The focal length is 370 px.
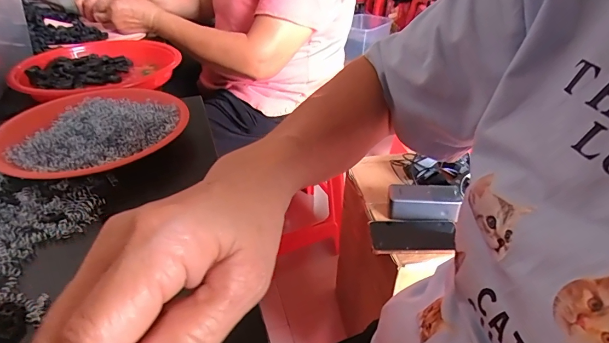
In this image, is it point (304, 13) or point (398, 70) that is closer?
point (398, 70)

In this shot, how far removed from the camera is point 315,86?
895 mm

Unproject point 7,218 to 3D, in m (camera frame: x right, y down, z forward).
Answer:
(-0.250, 0.040, 0.312)

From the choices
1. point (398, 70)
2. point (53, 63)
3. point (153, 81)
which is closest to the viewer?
point (398, 70)

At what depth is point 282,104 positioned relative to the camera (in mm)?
875

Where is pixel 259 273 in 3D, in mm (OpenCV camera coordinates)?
(-19, 43, 158)

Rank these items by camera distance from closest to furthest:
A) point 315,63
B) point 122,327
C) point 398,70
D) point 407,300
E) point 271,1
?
point 122,327
point 398,70
point 407,300
point 271,1
point 315,63

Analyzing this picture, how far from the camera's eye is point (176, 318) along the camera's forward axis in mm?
140

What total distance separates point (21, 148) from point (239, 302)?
0.357 m

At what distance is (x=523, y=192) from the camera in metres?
0.208

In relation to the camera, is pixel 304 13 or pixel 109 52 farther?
pixel 304 13

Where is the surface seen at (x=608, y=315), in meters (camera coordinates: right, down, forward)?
(0.132, 0.062, 0.160)

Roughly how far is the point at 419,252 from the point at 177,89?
2.476 ft

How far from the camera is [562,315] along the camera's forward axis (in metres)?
0.172

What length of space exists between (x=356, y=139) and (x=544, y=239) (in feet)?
0.511

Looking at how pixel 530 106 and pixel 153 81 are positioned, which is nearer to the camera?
pixel 530 106

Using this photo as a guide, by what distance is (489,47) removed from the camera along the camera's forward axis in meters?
0.244

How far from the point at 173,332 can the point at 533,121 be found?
214 mm

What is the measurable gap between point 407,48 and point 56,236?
12.94 inches

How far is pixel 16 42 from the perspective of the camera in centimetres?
72.4

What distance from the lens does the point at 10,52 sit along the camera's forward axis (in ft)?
2.361

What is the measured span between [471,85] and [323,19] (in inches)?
23.37

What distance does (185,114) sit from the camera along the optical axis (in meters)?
0.428
